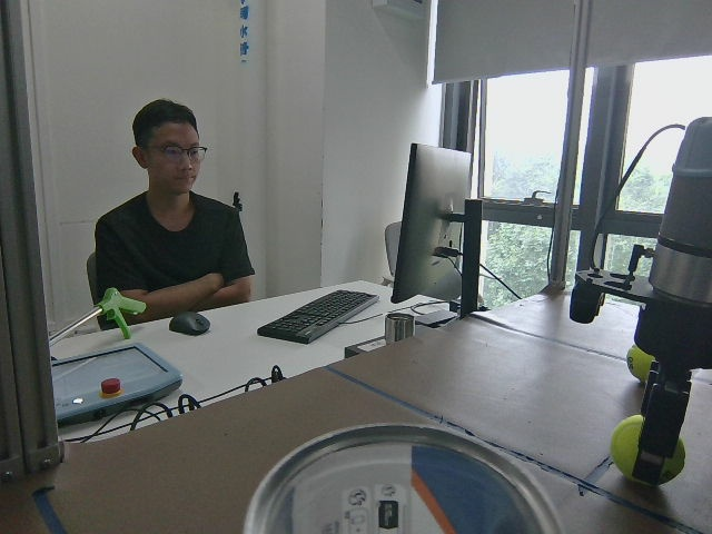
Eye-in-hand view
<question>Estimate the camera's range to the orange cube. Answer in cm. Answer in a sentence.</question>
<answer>I don't see an orange cube.</answer>
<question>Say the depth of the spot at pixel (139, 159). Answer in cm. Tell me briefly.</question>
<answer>155.2 cm.</answer>
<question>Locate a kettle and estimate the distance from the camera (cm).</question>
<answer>No kettle in view, so I can't say.</answer>
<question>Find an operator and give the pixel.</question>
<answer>(167, 239)</answer>
